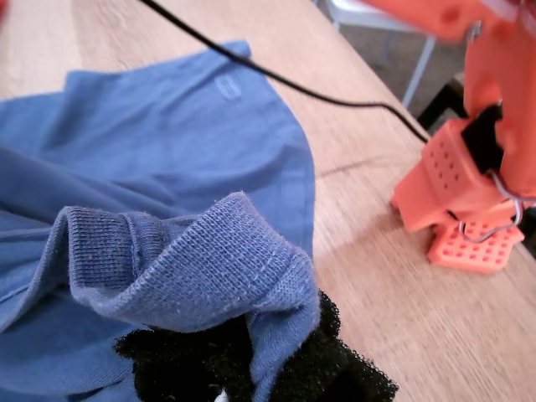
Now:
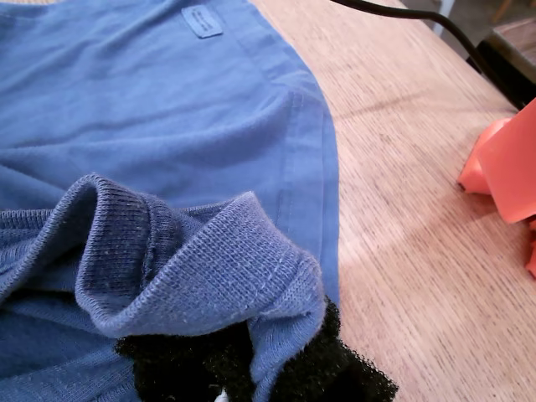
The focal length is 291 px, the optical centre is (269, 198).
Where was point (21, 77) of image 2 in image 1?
[111, 126]
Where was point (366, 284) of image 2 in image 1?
[325, 261]
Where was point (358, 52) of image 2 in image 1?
[334, 111]
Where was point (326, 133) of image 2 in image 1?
[308, 168]
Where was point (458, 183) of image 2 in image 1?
[390, 203]
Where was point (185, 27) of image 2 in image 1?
[216, 91]
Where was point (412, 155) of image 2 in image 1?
[363, 184]
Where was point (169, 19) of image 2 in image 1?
[206, 85]
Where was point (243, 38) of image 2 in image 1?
[256, 100]
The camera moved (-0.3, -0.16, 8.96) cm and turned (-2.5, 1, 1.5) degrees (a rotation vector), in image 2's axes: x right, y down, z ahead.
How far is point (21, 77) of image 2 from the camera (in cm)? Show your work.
Same point in image 1: (111, 126)
Lens distortion: small
Without the rotation = (111, 126) rotated by (2.5, -1, -1.5) degrees = (100, 116)
Shift in x = 100 - 21 = 79 px
Pixels from centre = 100 - 269 = -169 px
Depth = (focal length * move right - pixels from centre * move ahead) / shift = (291 * (-0.3) - (-169) * 8.96) / 79 = (-87.3 - (-1514.24)) / 79 = 1426.94 / 79 = 18.1 cm
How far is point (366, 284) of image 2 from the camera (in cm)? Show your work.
Same point in image 1: (325, 261)
Lens distortion: small
Without the rotation = (325, 261) rotated by (2.5, -1, -1.5) degrees = (321, 246)
Shift in x = 321 - 366 = -45 px
Pixels from centre = 321 - 269 = 52 px
Depth = (focal length * move right - pixels from centre * move ahead) / shift = (291 * (-0.3) - 52 * 8.96) / (-45) = (-87.3 - 465.92) / (-45) = -553.22 / (-45) = 12.3 cm
